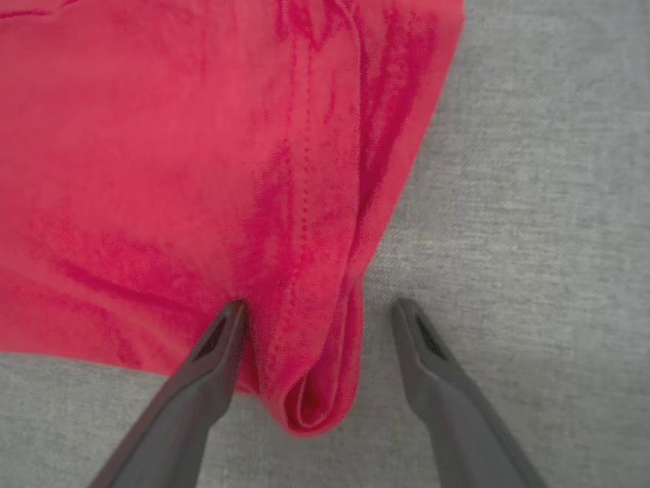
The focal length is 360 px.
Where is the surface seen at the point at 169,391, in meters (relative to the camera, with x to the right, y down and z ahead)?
(-0.031, 0.029, 0.070)

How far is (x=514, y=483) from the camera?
5.7 centimetres

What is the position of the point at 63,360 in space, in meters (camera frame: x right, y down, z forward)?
(-0.082, 0.037, 0.109)

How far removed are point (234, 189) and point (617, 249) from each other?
3.90 inches

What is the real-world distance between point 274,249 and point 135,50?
7.6cm

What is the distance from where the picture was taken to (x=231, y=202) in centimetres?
9.8

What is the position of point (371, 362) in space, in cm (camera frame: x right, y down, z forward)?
(1.2, 3.1, 9.6)

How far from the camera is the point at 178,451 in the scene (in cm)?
6.2

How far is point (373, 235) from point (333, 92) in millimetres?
39

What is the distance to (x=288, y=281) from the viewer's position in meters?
0.096

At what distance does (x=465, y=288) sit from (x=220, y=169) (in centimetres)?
7.3

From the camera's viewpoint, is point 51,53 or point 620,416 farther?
point 51,53

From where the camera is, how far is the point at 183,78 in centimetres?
10.5

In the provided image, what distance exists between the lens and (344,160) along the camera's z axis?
9.5 cm

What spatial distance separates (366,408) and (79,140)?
0.380ft

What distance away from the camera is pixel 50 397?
110 mm

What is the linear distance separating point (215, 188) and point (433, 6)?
0.247 ft

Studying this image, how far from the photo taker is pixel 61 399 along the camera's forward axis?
11.0cm

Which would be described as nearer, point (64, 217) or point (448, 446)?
point (448, 446)

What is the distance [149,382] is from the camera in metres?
0.104

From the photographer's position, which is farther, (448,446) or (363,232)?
(363,232)
